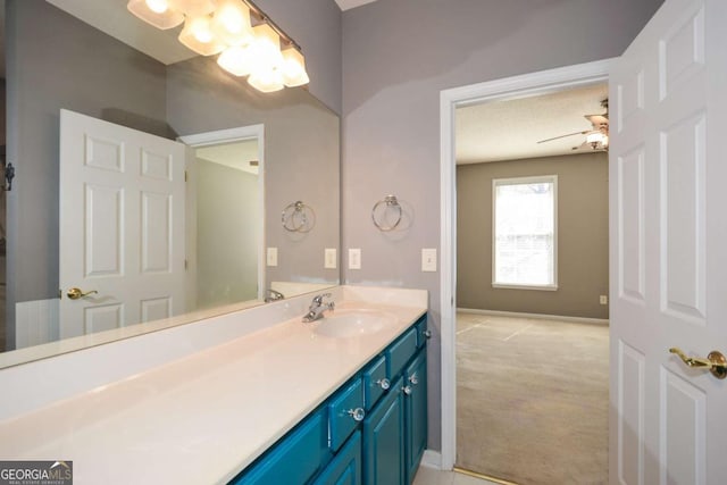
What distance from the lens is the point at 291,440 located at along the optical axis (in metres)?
0.70

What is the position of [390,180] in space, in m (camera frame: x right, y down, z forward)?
(0.16, -0.38, 1.96)

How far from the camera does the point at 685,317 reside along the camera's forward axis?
1.02 m

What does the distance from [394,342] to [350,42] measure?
187 centimetres

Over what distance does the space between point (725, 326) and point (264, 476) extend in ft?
3.99

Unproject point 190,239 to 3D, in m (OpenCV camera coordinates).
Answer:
(-0.62, -0.01, 1.16)

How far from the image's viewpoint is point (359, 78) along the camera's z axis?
2055 mm

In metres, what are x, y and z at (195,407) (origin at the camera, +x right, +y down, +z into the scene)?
(-0.38, 0.37, 0.74)

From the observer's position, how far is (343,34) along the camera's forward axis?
6.89 ft

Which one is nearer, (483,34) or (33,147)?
(33,147)

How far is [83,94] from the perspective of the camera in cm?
85

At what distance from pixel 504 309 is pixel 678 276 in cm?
467

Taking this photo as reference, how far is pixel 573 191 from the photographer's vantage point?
16.2ft

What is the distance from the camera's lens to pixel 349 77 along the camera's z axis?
82.0 inches

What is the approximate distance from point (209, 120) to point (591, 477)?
254 cm

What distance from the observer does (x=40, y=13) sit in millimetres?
781

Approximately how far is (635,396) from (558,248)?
167 inches

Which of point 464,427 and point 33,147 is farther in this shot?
point 464,427

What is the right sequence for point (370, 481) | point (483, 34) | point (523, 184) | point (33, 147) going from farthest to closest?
point (523, 184) > point (483, 34) > point (370, 481) > point (33, 147)

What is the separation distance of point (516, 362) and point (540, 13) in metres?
3.01

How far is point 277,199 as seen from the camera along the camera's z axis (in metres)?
1.71

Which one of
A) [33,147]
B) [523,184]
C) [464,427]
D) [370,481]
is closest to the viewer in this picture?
[33,147]

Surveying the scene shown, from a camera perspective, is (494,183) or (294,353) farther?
(494,183)
